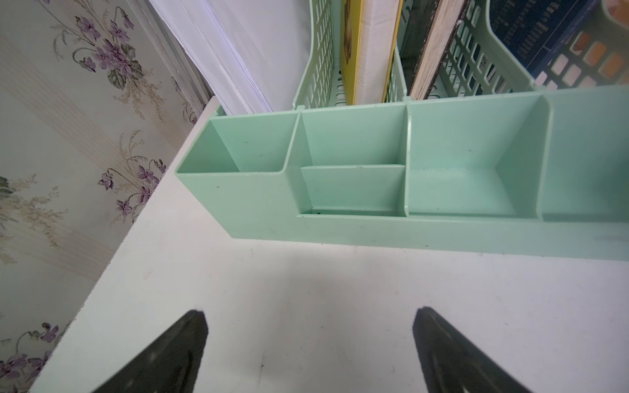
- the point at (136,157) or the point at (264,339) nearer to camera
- The point at (264,339)
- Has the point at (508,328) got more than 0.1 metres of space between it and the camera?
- Yep
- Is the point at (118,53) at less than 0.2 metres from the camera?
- Nope
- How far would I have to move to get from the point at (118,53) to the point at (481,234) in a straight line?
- 0.468 metres
